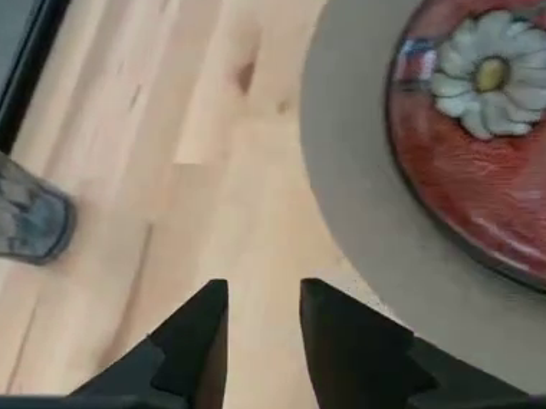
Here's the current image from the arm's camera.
The gap from the gripper tips to the red speckled plate at x=532, y=95 is around 0.206 meters.
